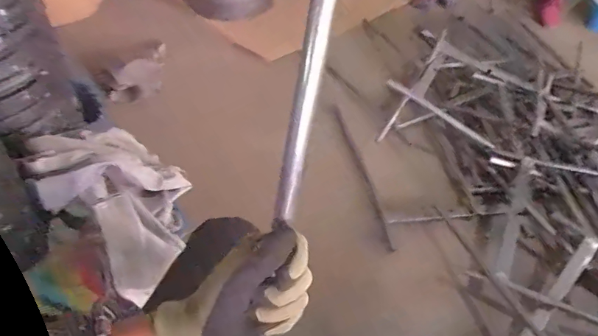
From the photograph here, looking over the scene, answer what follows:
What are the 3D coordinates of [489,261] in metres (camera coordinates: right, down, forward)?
(0.536, 0.263, 1.217)

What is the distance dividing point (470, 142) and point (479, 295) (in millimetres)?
557

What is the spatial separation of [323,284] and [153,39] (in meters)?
1.427

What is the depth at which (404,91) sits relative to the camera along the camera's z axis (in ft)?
4.507

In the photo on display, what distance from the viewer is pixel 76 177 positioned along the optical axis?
3.142 feet

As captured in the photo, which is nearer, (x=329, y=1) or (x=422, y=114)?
(x=329, y=1)

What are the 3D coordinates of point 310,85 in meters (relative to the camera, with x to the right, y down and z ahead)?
(0.008, -0.059, 0.312)

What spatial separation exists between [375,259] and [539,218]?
454 mm

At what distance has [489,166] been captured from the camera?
126.8 centimetres

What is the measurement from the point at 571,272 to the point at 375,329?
1.653 ft

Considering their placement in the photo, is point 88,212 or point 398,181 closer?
point 88,212

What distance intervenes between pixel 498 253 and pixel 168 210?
89.9cm

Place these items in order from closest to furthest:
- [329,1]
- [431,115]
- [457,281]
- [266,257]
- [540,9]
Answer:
1. [329,1]
2. [266,257]
3. [457,281]
4. [431,115]
5. [540,9]

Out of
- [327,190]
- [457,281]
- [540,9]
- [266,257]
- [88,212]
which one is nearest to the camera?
[266,257]

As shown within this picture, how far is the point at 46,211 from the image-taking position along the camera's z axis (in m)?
0.981

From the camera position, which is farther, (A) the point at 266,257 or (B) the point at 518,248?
(B) the point at 518,248

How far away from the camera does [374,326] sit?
3.898 ft

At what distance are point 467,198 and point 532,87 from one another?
0.540 m

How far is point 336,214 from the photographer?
1310 mm

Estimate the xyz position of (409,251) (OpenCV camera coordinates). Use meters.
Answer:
(0.314, 0.237, 1.223)

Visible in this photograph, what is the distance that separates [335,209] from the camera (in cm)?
131.1

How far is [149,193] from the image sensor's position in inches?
41.66

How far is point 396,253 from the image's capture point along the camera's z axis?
4.050 feet
